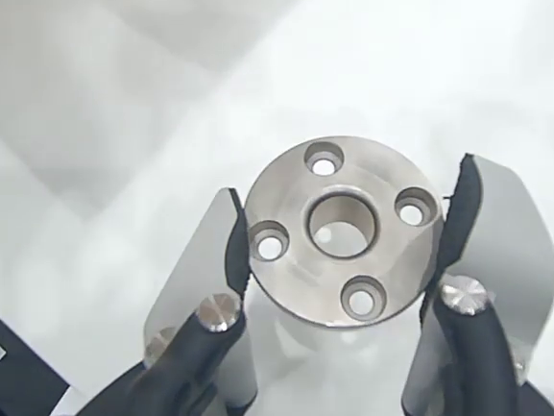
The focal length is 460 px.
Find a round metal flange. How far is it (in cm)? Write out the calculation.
Location: (344, 221)
Edges: (335, 136), (356, 327)
Span in the image = √((356 − 335)² + (327 − 136)²) = 192 px
Real span ≈ 5.1 cm
Distance = focal length × real span ÷ span in the image = 460 × 5.1 ÷ 192 = 12.2 cm
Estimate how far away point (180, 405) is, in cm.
7.7
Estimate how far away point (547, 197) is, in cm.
19.7
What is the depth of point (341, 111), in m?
0.210
